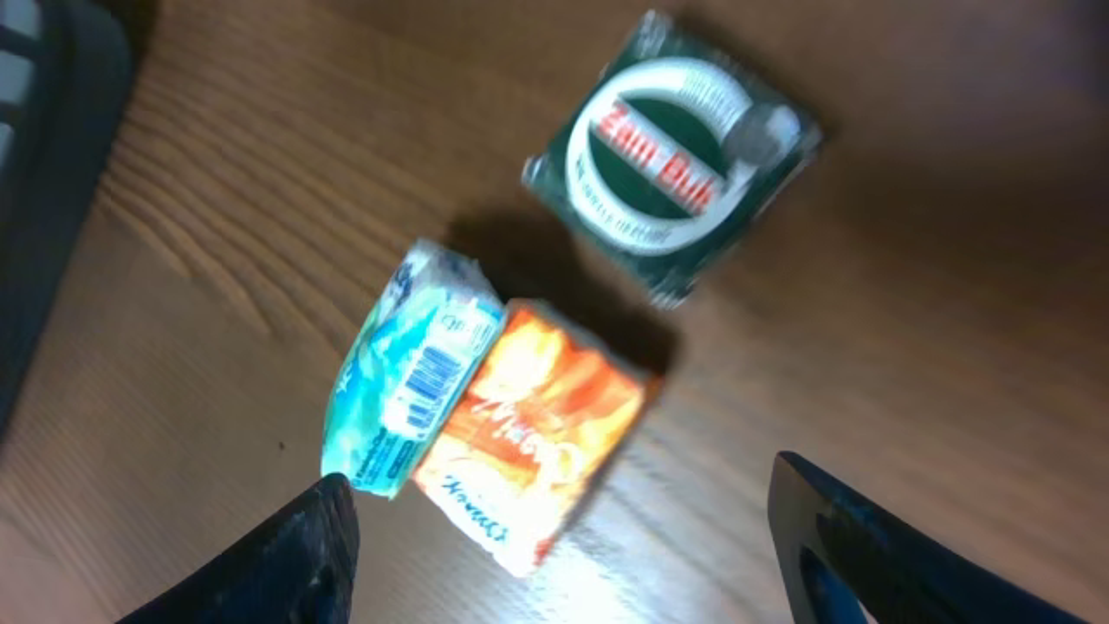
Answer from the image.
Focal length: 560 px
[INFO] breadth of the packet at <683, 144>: 0.062 m
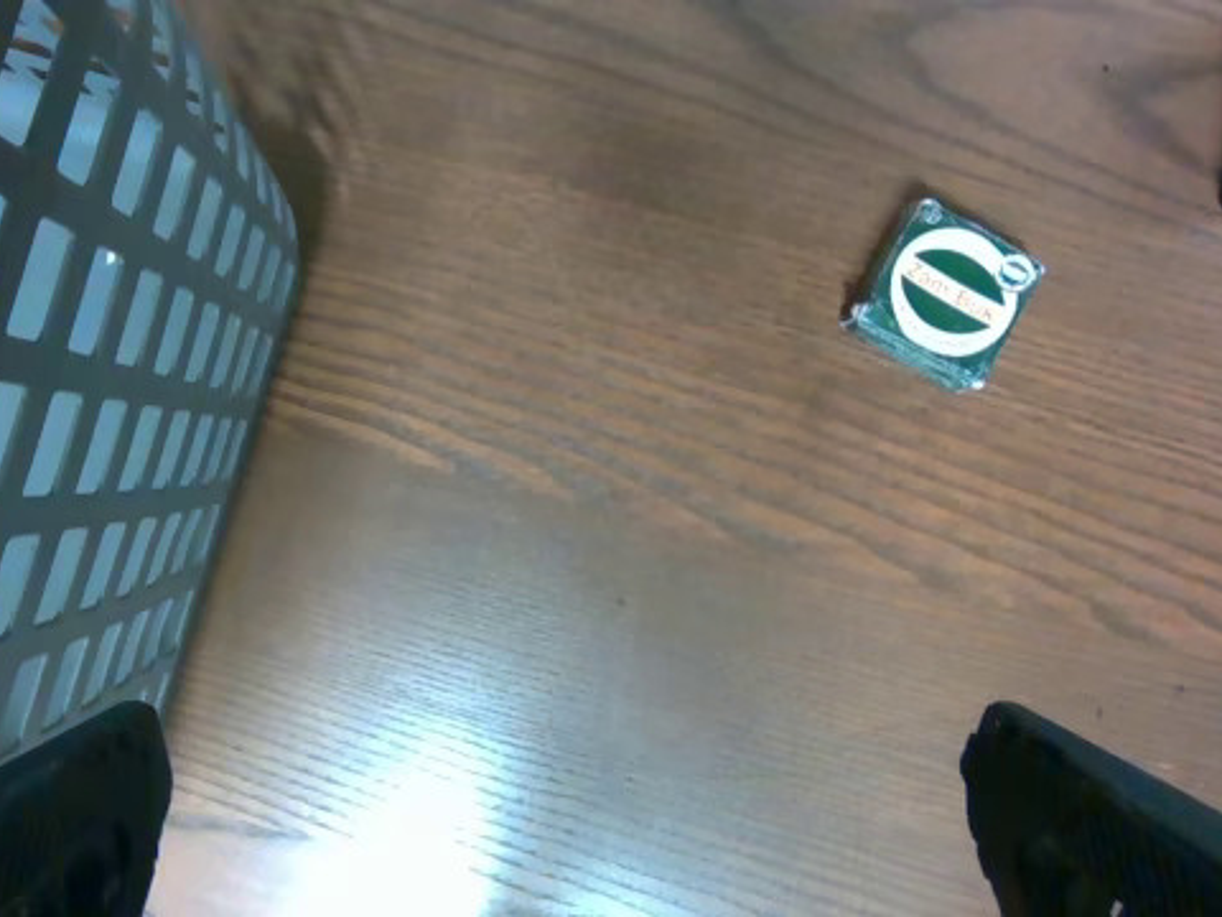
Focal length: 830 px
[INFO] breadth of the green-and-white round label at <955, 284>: 0.056 m
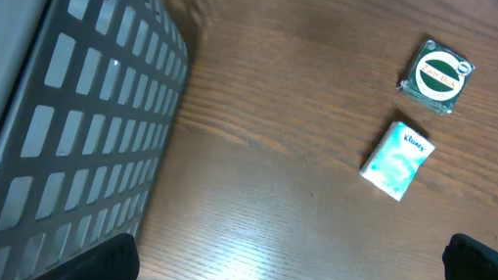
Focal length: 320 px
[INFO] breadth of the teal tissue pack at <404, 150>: 0.050 m
